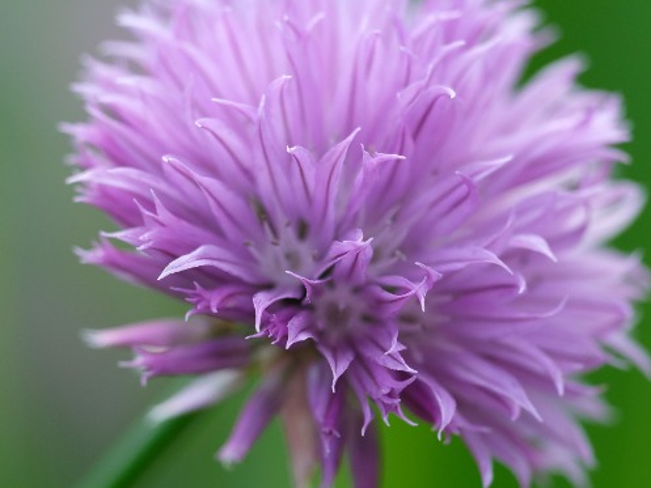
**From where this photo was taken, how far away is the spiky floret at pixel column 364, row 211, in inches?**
~6.8 inches

